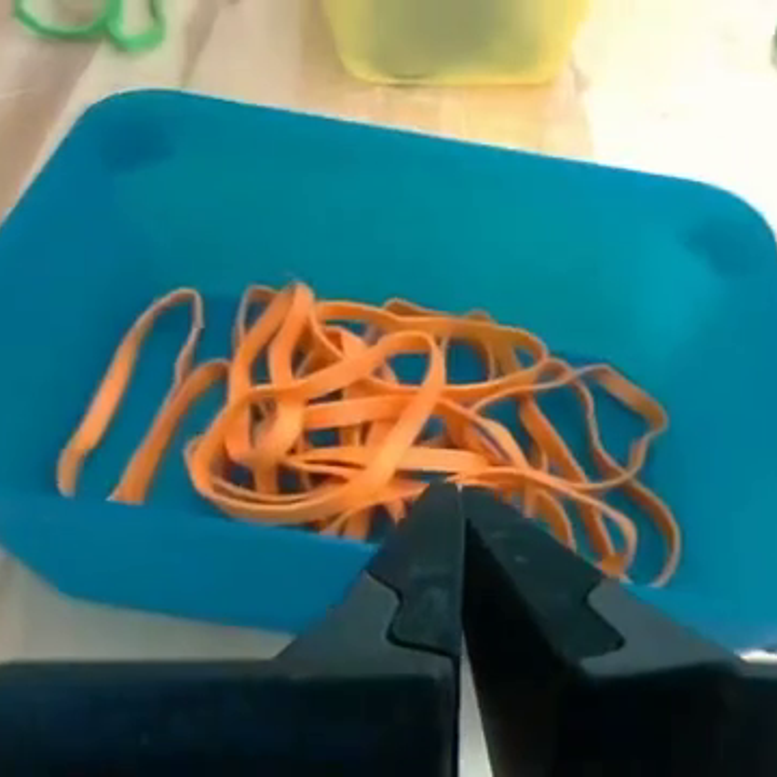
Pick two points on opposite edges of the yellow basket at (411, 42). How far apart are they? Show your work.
True size ≈ 11.5 cm
Edge pixels: (335, 42), (573, 42)
Size in the image = 573 − 335 = 238 px
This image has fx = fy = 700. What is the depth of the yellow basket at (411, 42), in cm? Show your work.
Distance = focal length × true size ÷ size in the image = 700 × 11.5 ÷ 238 = 33.8 cm
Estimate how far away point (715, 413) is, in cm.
19.1
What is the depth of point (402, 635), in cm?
6.2
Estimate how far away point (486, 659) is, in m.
0.083
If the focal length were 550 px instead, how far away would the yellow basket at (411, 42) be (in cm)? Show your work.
Distance = focal length × true size ÷ size in the image = 550 × 11.5 ÷ 238 = 26.6 cm
